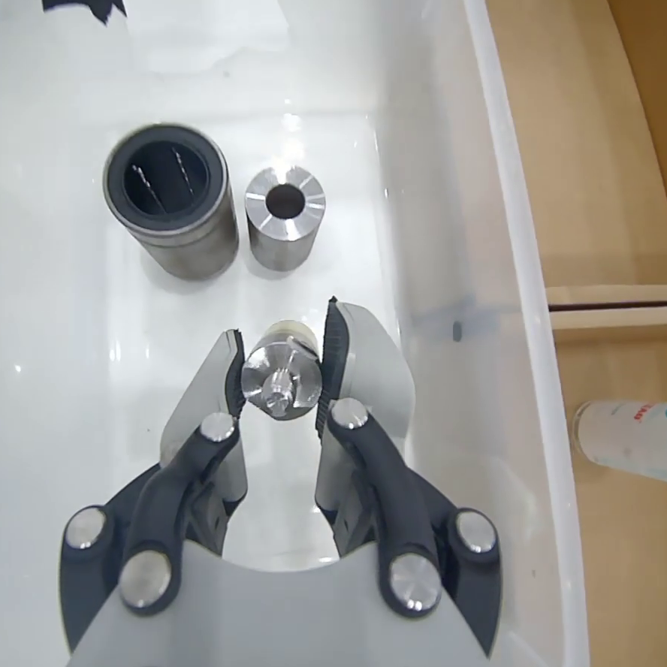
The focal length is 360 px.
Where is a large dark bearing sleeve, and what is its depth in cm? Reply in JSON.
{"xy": [171, 198], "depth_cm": 17.9}
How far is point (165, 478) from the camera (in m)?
0.075
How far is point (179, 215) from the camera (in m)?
0.147
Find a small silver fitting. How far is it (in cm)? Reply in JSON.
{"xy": [282, 380], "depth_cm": 10.6}
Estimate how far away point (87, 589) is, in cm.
6.0
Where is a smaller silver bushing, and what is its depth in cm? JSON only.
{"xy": [282, 218], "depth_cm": 17.3}
